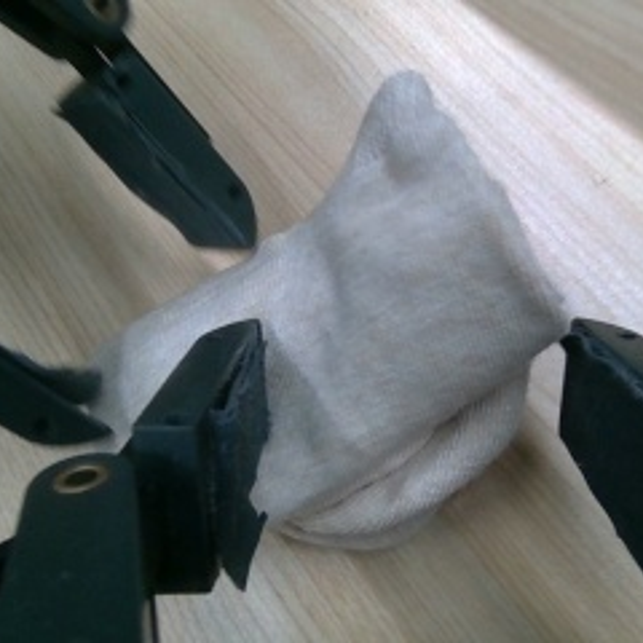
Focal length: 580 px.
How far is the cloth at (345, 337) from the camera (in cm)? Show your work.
Real size ~ 5.2 cm
Opposite edges: (261, 248), (476, 476)
Size in the image = sqrt((476 - 261)**2 + (476 - 248)**2) = 313 px
Depth = focal length * real size / size in the image = 580 * 5.2 / 313 = 9.6 cm
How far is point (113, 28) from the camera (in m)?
0.09
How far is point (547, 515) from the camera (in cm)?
11.1
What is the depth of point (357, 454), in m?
0.09
